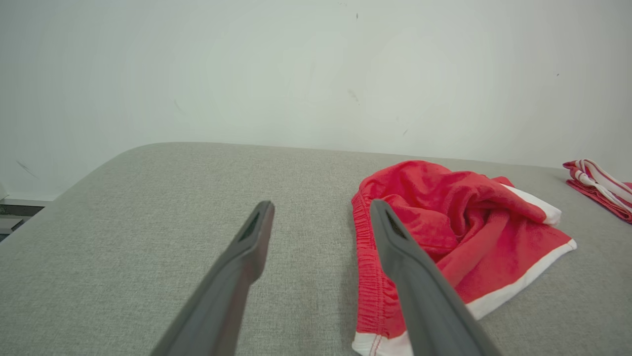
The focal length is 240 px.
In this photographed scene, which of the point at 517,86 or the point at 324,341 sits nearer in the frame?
the point at 324,341

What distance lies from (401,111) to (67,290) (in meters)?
0.69

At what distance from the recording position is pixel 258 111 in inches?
23.85

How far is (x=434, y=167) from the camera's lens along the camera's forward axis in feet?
0.88

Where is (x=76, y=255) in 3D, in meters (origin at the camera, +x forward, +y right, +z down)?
(0.214, -0.224, 0.063)

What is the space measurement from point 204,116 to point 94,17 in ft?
0.97

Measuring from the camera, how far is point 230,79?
1.858ft

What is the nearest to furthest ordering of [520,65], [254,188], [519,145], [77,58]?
[254,188], [77,58], [520,65], [519,145]

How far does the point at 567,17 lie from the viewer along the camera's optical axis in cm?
55.4

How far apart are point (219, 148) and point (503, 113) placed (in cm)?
74.8

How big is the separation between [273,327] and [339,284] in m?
0.06

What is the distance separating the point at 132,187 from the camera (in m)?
0.31

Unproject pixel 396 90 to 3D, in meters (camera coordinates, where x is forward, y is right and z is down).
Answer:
(0.609, 0.203, -0.248)

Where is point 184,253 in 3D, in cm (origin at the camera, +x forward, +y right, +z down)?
(22.1, -12.3, 6.1)

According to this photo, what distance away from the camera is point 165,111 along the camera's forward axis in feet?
1.93

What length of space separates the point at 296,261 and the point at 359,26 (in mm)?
547

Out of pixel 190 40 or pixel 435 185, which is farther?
pixel 190 40

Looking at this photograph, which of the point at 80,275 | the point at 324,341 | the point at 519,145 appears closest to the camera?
the point at 324,341

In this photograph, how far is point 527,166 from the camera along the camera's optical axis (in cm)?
52.0

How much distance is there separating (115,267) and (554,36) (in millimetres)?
980

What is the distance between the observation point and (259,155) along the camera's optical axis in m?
0.41

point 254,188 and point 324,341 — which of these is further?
point 254,188

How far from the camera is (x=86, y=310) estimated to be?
17.4cm
